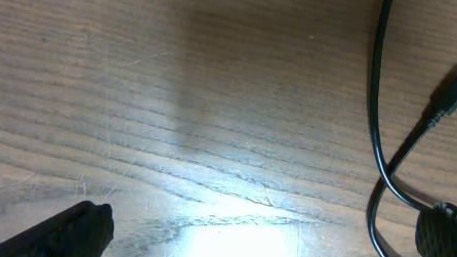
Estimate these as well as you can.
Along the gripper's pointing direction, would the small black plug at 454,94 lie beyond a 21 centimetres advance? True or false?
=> false
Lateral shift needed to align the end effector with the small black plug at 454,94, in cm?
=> Looks like 9.8 centimetres to the right.
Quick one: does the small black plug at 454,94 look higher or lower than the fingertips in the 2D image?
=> In the 2D image, the small black plug at 454,94 appears higher than the fingertips.
